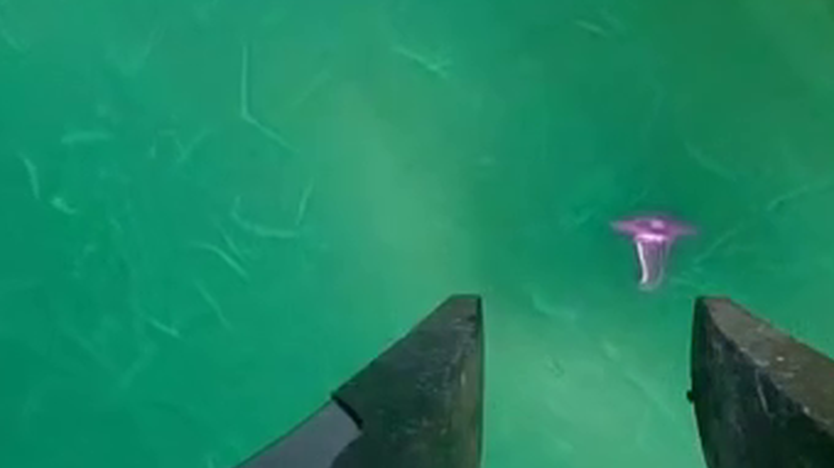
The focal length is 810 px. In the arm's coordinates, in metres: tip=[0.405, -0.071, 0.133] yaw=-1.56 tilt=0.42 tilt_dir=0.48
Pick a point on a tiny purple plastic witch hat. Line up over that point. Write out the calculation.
Tiny purple plastic witch hat: pixel (651, 243)
Where the gripper would land: (657, 275)
Offset right in the image ~ -0.002 m
Offset up in the image ~ 0.010 m
Image right, in the arm's axes = (cos(yaw), sin(yaw)) = (cos(-1.56), sin(-1.56)) = (0.011, -1.000)
Image up, in the arm's axes = (-sin(yaw), cos(yaw)) = (1.000, 0.011)
Move = offset right * image right + offset up * image up = -0.002 * (0.011, -1.000) + 0.010 * (1.000, 0.011) = (0.010, 0.002) m
New position = tip + move = (0.405, -0.071) + (0.010, 0.002) = (0.415, -0.069) m
Distance to move = sqrt(0.010**2 + 0.002**2) = 0.010 m
Lined up already (within 0.02 m)? 0.010 < 0.02, so yes
